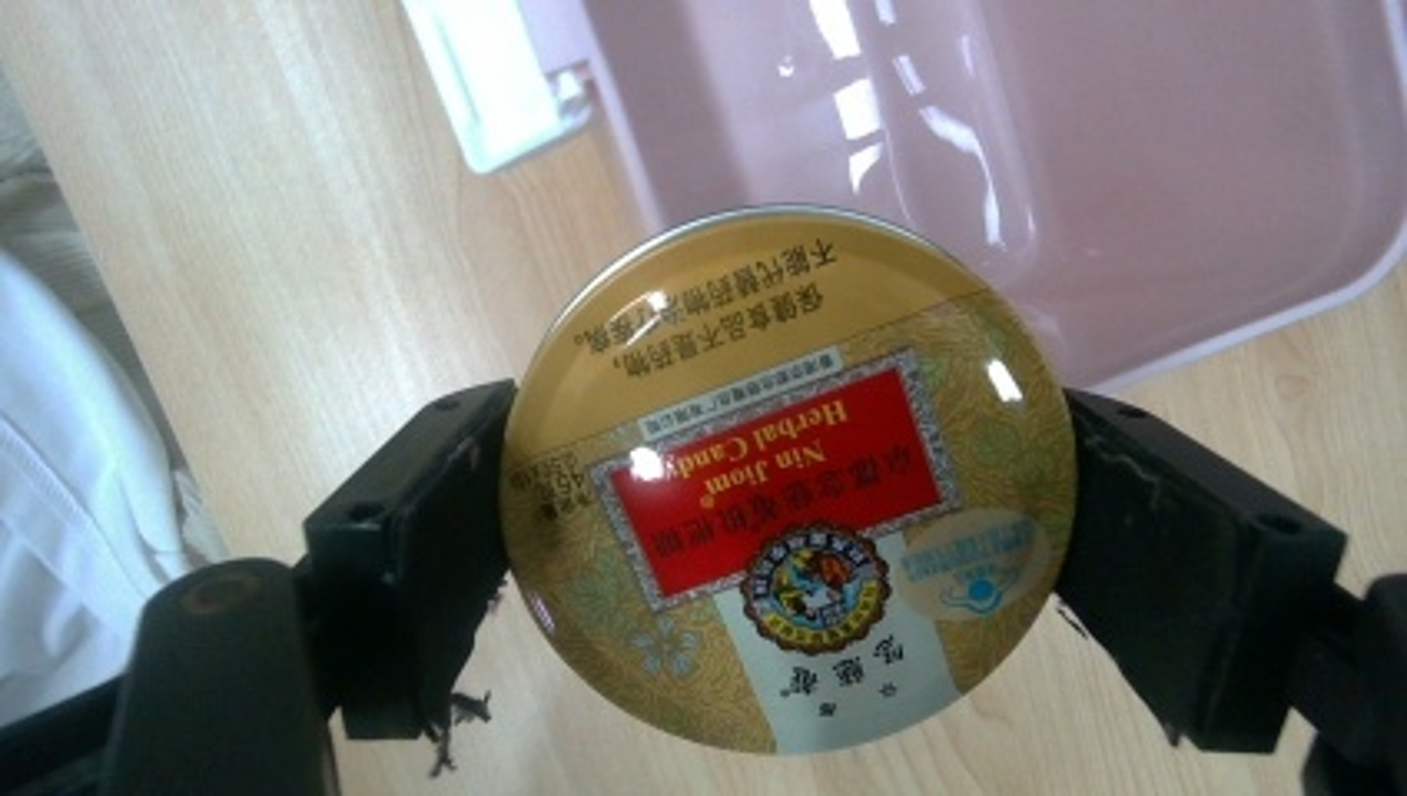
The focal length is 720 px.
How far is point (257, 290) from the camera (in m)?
0.24
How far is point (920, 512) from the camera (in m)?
0.08
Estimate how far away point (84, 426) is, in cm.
28.6
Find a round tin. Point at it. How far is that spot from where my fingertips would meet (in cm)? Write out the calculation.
Where the fingertips would meet: at (759, 439), depth ≈ 11.2 cm
Round tin: at (788, 452), depth ≈ 7.9 cm
Ahead = object depth − fingertip depth = 7.9 − 11.2 = -3.3 cm
Right of the fingertips ≈ 0.1 cm
Down from the fingertips ≈ 0.0 cm
Distance = √(ahead² + right² + down²) = √((-3.3)² + 0.1² + 0.0²) = 3.3 cm
